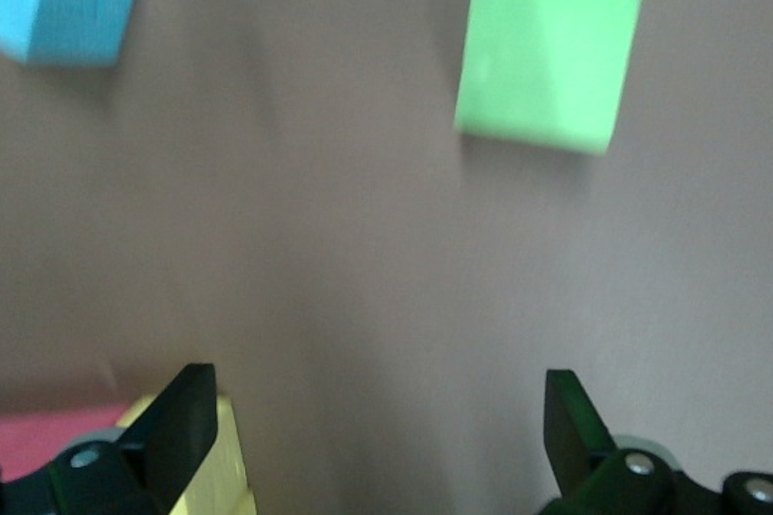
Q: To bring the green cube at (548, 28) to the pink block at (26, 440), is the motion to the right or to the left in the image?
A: Left
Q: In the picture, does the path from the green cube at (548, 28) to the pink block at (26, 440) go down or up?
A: Down
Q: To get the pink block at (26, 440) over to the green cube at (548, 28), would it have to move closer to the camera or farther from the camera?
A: Closer
